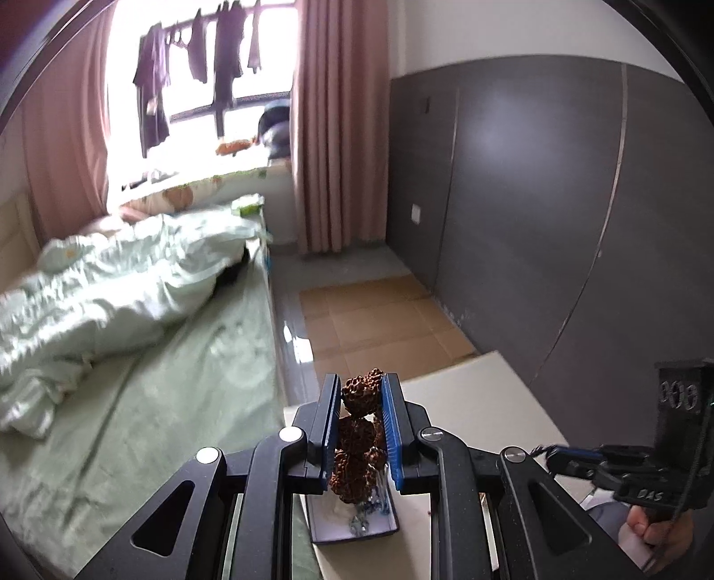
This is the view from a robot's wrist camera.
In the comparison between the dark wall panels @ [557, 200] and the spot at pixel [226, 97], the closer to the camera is the dark wall panels @ [557, 200].
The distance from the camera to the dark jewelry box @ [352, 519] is 249 millimeters.
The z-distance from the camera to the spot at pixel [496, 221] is 874 millimeters.
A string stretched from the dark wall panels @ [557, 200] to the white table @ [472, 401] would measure 622 millimeters.
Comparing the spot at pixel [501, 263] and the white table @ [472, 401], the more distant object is the spot at pixel [501, 263].
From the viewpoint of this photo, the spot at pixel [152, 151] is 1635 millimeters away.
